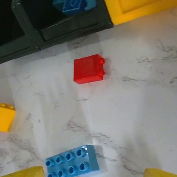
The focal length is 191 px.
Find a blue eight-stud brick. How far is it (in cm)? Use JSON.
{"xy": [72, 163], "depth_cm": 22.5}
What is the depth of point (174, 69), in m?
0.21
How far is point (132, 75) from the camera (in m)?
0.23
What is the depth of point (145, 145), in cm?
20.6
